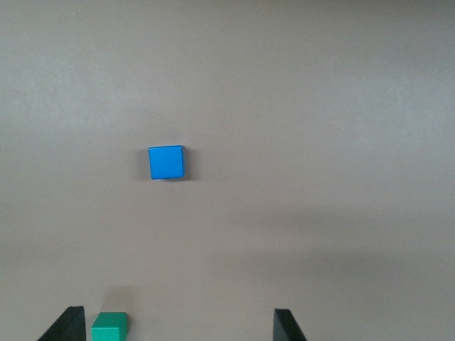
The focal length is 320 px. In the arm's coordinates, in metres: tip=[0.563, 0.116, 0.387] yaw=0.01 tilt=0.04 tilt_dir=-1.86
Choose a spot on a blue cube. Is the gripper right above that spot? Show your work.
Blue cube: pixel (166, 162)
Spot straight below the gripper: (197, 199)
Offset right in the picture ≈ -0.046 m
Offset up in the picture ≈ 0.066 m
Picture right, in the arm's axes = (cos(yaw), sin(yaw)) = (cos(0.01), sin(0.01)) = (1.000, 0.010)
Picture up, in the arm's axes = (-sin(yaw), cos(yaw)) = (-0.010, 1.000)
Move = offset right × picture right + offset up × picture up = -0.046 × (1.000, 0.010) + 0.066 × (-0.010, 1.000) = (-0.047, 0.066) m
New position = tip + move = (0.563, 0.116) + (-0.047, 0.066) = (0.516, 0.182) m
Length of the move = √((-0.047)² + 0.066²) = 0.081 m
Lined up (within 0.02 m)? 0.081 ≥ 0.02, so no
